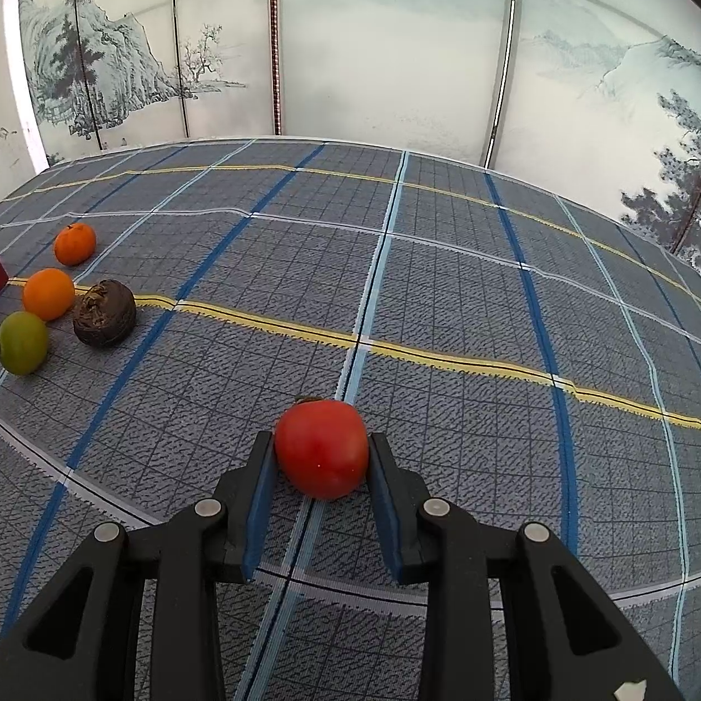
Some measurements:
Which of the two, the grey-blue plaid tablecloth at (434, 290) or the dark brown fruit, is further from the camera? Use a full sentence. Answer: Of the grey-blue plaid tablecloth and the dark brown fruit, the one sitting further away is the grey-blue plaid tablecloth.
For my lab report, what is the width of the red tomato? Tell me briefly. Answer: The red tomato is approximately 3.0 cm in width.
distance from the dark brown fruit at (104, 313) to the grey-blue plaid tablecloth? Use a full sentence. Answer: Measured in 3D, the distance from the dark brown fruit to the grey-blue plaid tablecloth is 18.2 cm.
